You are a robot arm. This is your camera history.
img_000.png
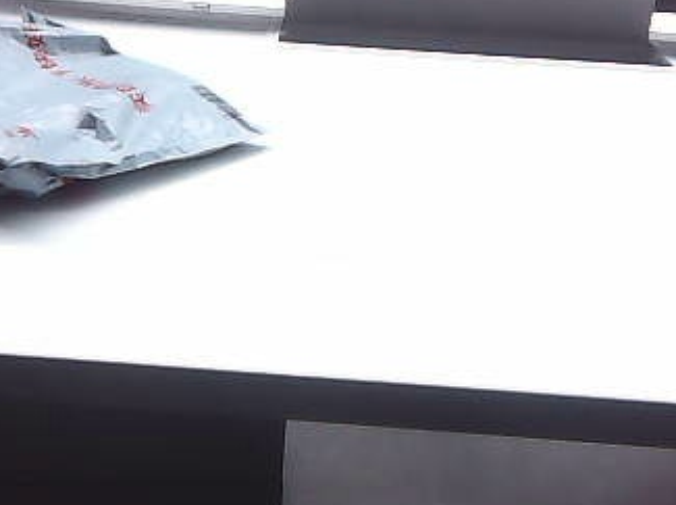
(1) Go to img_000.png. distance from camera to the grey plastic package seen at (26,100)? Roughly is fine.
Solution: Approx. 25 in.
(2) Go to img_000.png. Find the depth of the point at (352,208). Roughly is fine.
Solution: Approx. 24 in.
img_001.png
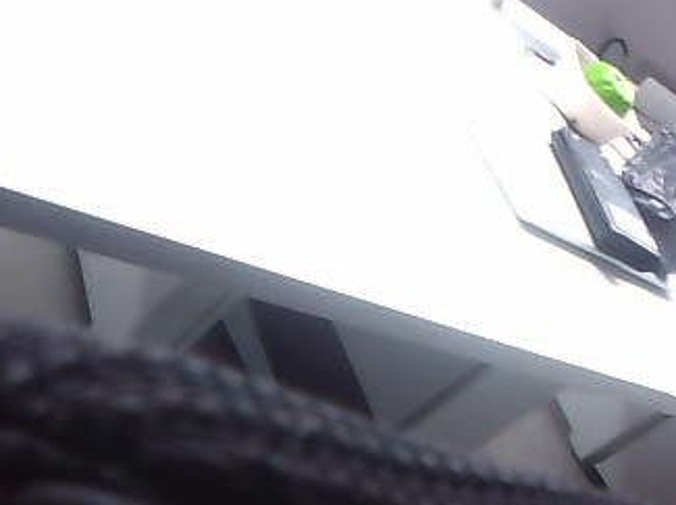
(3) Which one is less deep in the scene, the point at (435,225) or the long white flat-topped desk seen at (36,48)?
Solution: The long white flat-topped desk seen at (36,48).
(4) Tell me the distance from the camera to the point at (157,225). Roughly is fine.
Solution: Approx. 19 in.
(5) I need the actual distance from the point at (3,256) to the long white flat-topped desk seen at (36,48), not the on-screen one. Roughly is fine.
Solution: Approx. 45 in.
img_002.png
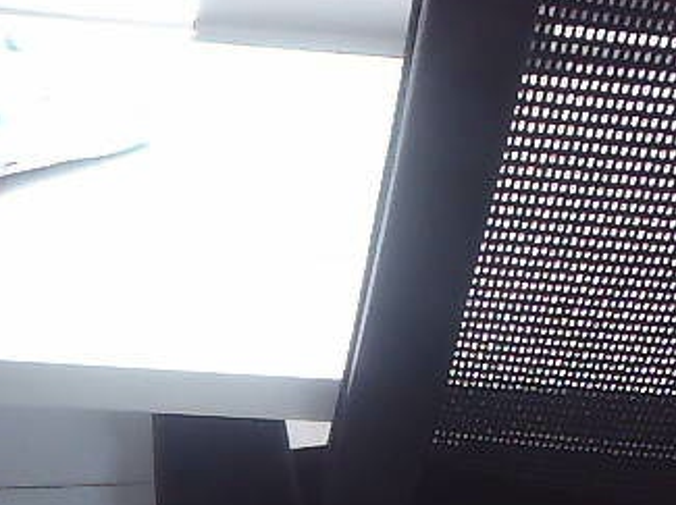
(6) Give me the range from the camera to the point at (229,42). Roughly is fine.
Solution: Approx. 39 in.
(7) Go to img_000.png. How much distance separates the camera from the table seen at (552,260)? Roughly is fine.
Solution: Approx. 22 in.
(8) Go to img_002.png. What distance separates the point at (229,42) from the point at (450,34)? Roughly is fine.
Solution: Approx. 30 in.
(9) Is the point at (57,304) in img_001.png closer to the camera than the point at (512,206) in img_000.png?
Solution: No.
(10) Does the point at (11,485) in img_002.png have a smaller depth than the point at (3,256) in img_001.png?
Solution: Yes.
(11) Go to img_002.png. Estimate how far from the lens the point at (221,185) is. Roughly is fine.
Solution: Approx. 25 in.
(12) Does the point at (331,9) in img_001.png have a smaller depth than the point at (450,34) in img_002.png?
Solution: No.
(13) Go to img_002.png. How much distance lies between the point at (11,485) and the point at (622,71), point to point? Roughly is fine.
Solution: Approx. 26 in.
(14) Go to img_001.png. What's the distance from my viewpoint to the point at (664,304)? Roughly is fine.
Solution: Approx. 42 in.
